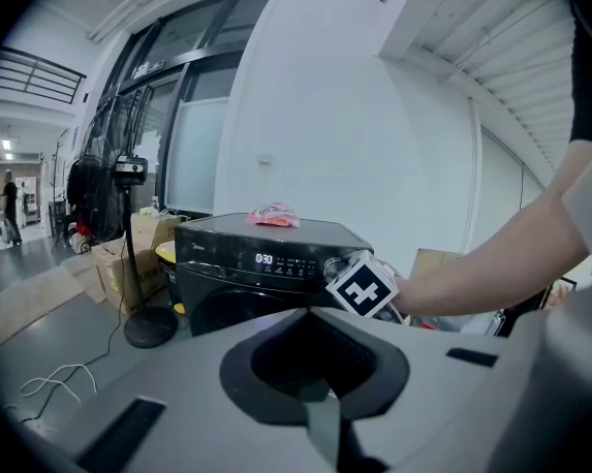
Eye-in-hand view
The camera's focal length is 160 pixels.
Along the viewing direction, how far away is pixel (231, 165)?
Approximately 108.0 centimetres
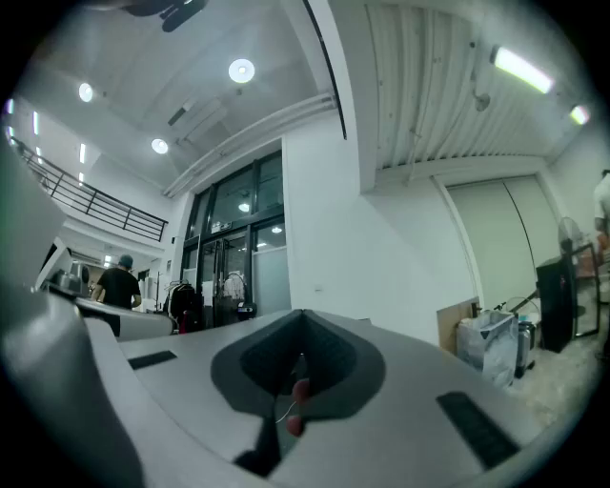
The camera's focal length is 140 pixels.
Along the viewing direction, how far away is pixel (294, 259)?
Approximately 196.4 centimetres
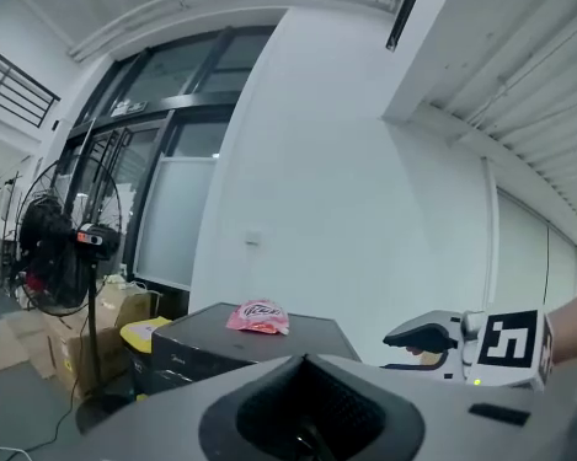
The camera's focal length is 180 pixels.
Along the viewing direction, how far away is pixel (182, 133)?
Approximately 195.0 centimetres
